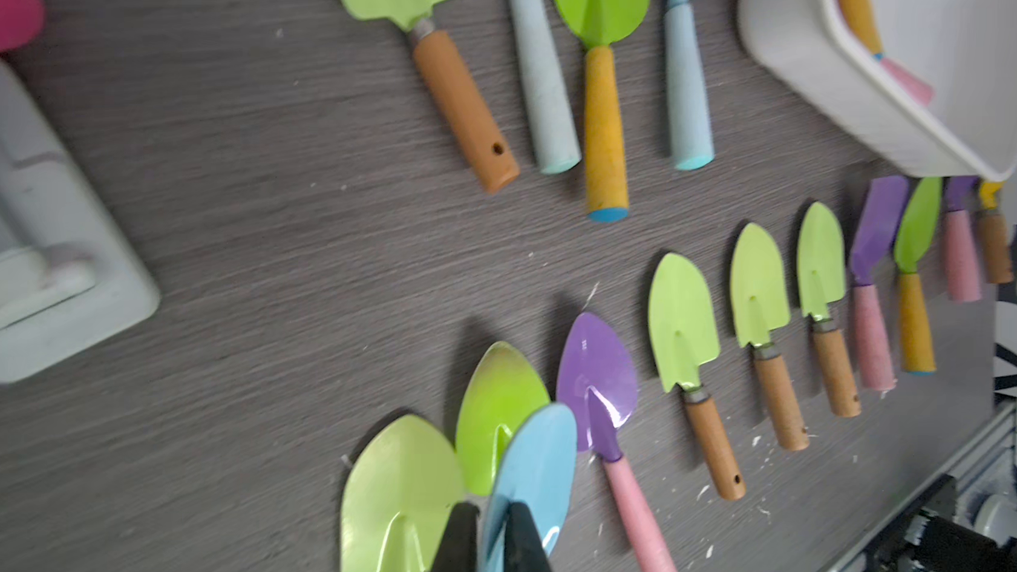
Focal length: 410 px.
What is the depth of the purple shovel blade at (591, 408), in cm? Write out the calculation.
True span ≈ 8.5 cm
Opposite edges: (579, 451), (613, 330)
Apparent span = √((613 - 579)² + (451 - 330)²) = 126 px
Depth = focal length × true span / apparent span = 410 × 8.5 / 126 = 27.7 cm
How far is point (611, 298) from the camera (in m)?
0.296
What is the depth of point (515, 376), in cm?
25.4
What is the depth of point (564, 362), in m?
0.267
